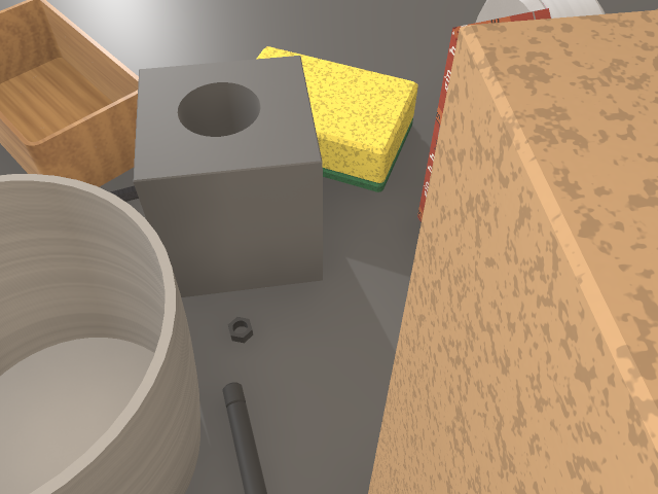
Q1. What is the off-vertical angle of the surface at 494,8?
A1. Approximately 0°.

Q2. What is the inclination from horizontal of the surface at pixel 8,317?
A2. Approximately 83°.

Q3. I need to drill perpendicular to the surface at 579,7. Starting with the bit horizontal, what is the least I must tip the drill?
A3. Approximately 74°.

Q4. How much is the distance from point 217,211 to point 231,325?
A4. Approximately 5.6 centimetres.

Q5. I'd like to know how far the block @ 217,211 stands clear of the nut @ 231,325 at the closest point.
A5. Approximately 1.7 centimetres.

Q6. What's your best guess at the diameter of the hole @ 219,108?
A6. Approximately 3.3 centimetres.

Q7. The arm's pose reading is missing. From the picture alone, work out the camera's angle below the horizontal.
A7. Approximately 53°.

